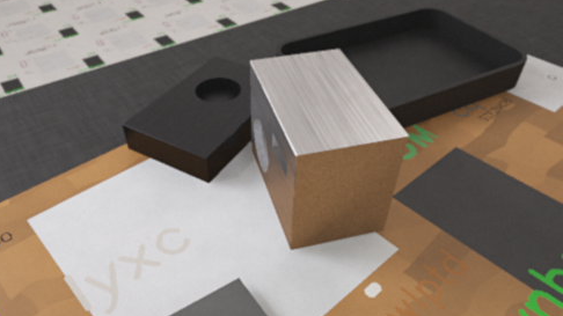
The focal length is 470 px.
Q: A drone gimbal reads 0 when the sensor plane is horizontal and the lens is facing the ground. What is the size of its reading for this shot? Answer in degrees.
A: 49°
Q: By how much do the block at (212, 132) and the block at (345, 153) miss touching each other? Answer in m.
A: 0.007 metres
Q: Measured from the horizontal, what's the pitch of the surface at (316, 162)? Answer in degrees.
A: 90°
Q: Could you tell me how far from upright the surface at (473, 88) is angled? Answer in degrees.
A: 0°
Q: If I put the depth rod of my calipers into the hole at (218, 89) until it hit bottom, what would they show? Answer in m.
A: 0.009 metres
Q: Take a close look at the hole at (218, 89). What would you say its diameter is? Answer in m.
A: 0.035 metres
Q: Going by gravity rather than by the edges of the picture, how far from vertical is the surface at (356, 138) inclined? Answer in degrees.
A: 89°
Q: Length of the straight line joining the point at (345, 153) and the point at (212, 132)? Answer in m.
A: 0.117 metres
